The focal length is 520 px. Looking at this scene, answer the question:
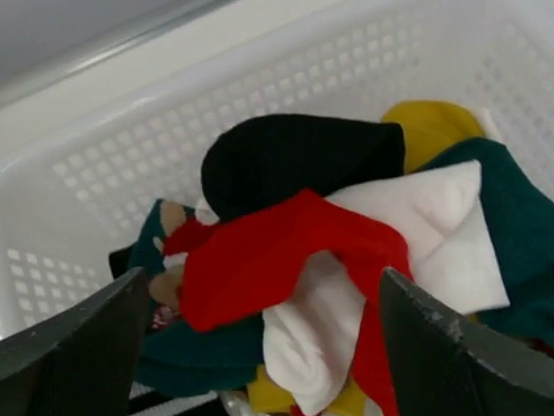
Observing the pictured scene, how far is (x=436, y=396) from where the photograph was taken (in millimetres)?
103

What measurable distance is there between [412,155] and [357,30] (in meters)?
0.087

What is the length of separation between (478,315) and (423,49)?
17.6cm

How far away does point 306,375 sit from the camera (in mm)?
283

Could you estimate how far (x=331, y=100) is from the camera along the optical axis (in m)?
0.349

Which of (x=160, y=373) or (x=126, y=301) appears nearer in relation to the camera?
(x=126, y=301)

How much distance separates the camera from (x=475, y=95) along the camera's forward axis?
13.82 inches

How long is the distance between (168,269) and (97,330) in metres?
0.227

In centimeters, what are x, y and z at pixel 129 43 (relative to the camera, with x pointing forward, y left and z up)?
(45.8, 13.2, 14.7)

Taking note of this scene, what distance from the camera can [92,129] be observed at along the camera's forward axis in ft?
0.971

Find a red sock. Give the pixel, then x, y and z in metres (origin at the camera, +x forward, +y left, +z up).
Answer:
(275, 252), at (0.279, 0.001, -0.024)

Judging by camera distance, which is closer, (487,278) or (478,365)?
(478,365)

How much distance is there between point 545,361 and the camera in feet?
0.282

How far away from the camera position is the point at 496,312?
0.940ft

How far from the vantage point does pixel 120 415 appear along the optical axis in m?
0.124

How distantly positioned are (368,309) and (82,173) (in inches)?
7.41

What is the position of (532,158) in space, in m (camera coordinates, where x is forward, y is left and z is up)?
(0.324, -0.162, 0.032)

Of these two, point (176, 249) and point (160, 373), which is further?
point (176, 249)

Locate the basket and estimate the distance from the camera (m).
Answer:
(277,78), 0.319 m
